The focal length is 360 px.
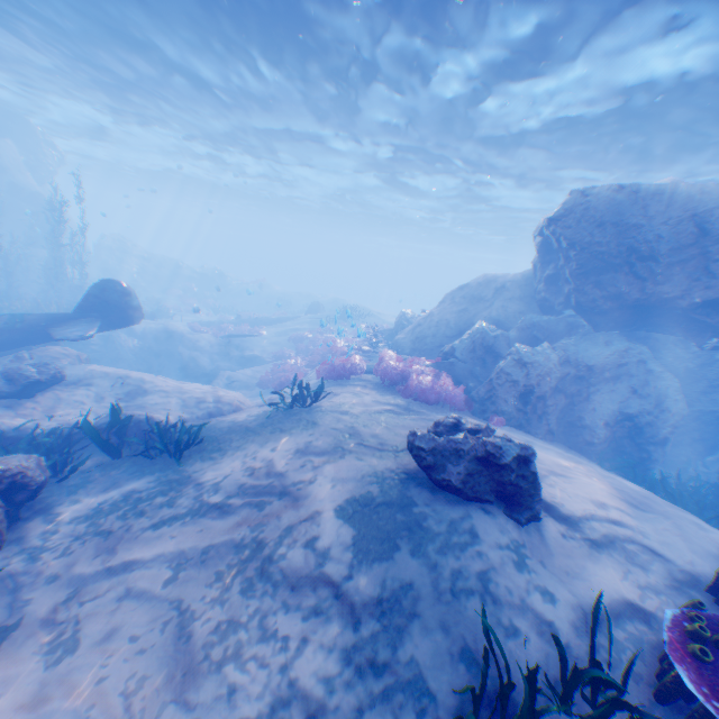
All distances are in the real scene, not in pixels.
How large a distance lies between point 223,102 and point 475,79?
12.9m

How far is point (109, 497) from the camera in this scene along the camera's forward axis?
637cm

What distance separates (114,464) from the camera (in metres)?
7.52

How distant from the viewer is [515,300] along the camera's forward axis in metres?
13.8

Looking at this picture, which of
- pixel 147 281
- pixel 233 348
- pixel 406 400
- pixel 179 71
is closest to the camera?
pixel 406 400

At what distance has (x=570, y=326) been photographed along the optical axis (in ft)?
39.3

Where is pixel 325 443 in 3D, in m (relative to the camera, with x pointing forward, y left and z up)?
(6.78, 0.65, -1.58)

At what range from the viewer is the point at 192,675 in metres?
3.69

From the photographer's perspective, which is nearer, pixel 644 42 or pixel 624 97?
pixel 644 42

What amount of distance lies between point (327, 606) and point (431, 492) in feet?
7.02

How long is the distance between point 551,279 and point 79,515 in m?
14.0

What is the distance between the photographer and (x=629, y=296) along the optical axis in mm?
9797

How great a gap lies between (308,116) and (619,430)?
19.4 m

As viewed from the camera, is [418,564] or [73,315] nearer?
[418,564]

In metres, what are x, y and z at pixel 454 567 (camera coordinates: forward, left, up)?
(4.50, -1.19, -2.61)

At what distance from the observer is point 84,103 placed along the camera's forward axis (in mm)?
22062

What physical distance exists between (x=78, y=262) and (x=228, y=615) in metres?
26.6

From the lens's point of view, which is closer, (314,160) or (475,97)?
(475,97)

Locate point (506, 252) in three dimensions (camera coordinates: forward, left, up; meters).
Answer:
(51.69, -21.08, 15.43)

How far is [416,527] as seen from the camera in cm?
488

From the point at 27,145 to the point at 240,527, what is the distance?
124ft

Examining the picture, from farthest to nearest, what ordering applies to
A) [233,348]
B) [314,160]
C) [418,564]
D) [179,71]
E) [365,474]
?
1. [314,160]
2. [233,348]
3. [179,71]
4. [365,474]
5. [418,564]

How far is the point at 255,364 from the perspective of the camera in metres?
21.6
